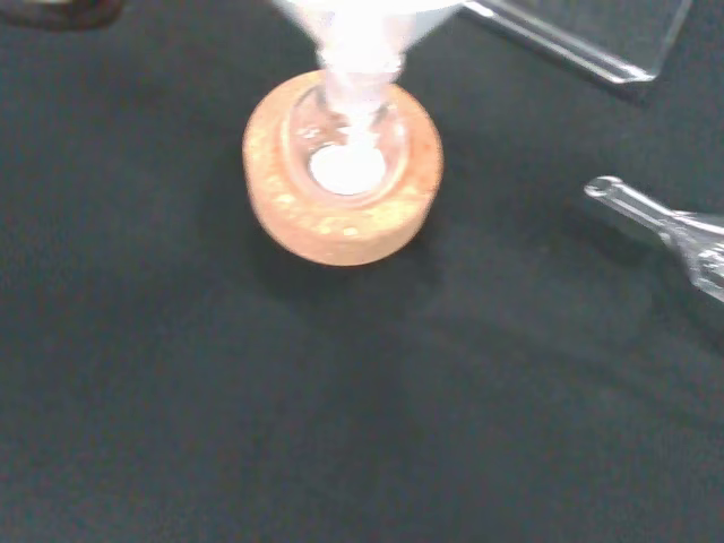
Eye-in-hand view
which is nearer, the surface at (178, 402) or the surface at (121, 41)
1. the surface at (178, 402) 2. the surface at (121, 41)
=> 1. the surface at (178, 402)
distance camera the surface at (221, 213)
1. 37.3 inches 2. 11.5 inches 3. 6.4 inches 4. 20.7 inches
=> 2. 11.5 inches
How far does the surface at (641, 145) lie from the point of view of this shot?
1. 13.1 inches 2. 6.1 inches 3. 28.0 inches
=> 1. 13.1 inches
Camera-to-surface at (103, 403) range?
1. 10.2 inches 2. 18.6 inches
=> 1. 10.2 inches
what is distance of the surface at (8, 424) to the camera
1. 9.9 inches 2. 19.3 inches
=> 1. 9.9 inches
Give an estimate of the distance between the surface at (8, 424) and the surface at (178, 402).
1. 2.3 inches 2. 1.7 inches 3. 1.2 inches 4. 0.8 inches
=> 1. 2.3 inches
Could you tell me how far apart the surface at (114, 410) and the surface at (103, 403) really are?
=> 0.2 inches
